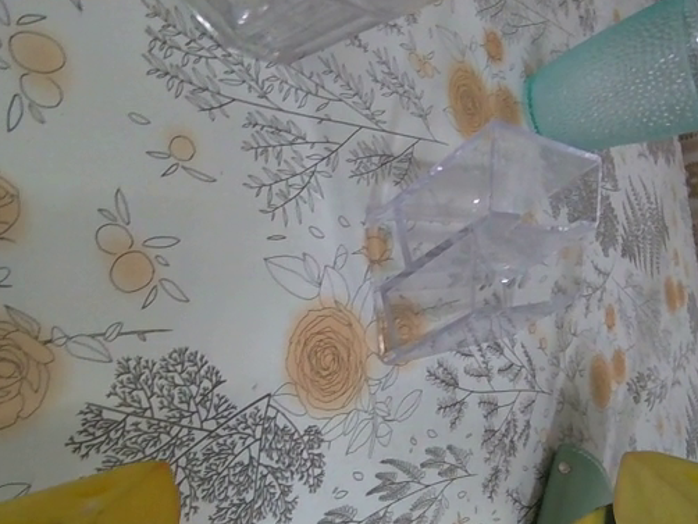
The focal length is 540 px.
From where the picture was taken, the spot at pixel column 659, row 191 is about 55cm away.
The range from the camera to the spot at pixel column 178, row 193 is 17cm.
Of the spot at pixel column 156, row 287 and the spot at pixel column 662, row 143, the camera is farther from the spot at pixel column 662, row 143.
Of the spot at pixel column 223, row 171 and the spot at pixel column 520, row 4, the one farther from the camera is the spot at pixel column 520, row 4.
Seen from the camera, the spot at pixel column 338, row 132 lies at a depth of 22cm.
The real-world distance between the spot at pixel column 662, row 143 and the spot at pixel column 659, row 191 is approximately 7cm.
